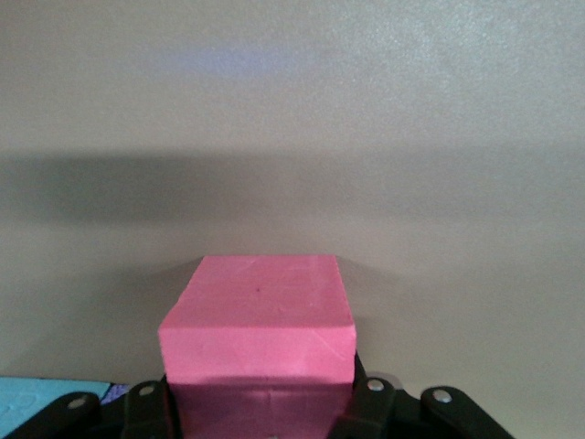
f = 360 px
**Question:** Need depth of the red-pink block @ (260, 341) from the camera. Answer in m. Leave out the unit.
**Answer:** 0.105

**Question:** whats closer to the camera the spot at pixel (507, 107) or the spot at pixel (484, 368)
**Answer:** spot at pixel (507, 107)

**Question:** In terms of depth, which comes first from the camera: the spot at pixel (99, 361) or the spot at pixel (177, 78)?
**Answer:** spot at pixel (177, 78)

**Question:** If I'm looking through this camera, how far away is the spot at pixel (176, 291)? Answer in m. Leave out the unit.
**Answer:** 0.167

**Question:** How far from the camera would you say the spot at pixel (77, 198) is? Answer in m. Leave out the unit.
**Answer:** 0.153

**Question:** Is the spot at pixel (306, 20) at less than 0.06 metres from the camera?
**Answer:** No.

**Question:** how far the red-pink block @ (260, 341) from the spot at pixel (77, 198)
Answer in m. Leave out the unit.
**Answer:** 0.108

